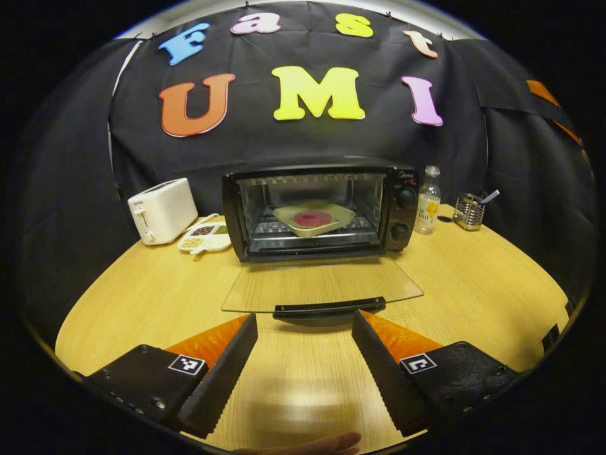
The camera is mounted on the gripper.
distance camera to the surface at <321, 267> - 37 centimetres.
the surface at <363, 82> range from camera - 56 centimetres.
lens-to-surface at <311, 301> distance - 29 centimetres.
depth of the surface at <457, 281> - 29 centimetres.
distance from the surface at <457, 281> to the surface at <331, 272> - 25 centimetres.
the surface at <255, 266> z distance from camera - 39 centimetres.
camera range to the surface at <331, 272> - 36 centimetres.
the surface at <317, 257> camera range - 37 centimetres.
